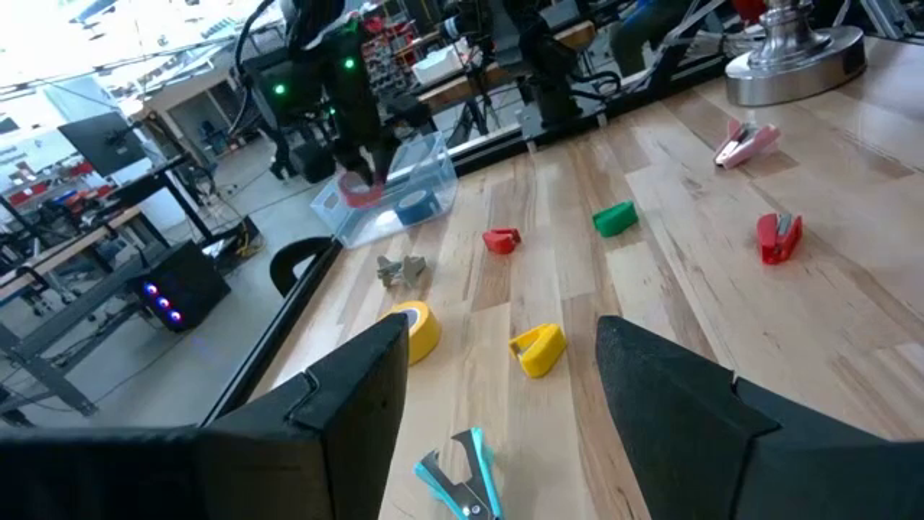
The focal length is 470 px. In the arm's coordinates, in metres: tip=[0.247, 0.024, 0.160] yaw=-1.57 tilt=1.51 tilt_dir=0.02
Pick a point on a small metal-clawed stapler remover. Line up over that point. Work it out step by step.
Small metal-clawed stapler remover: at (469, 497)
Going straight down, the gripper lands: below the image
Gap right in the image ~ -0.070 m
Gap up in the image ~ 0.089 m
Image right, in the arm's axes = (cos(yaw), sin(yaw)) = (cos(-1.57), sin(-1.57)) = (0.001, -1.000)
Image up, in the arm's axes = (-sin(yaw), cos(yaw)) = (1.000, 0.001)
Move = gap right * image right + gap up * image up = -0.070 * (0.001, -1.000) + 0.089 * (1.000, 0.001) = (0.089, 0.070) m
Goal = tip + move = (0.247, 0.024) + (0.089, 0.070) = (0.336, 0.094) m
Length of the move = sqrt(0.089**2 + 0.070**2) = 0.113 m
Lined up before moving (within 0.02 m)? 0.113 >= 0.02, so no
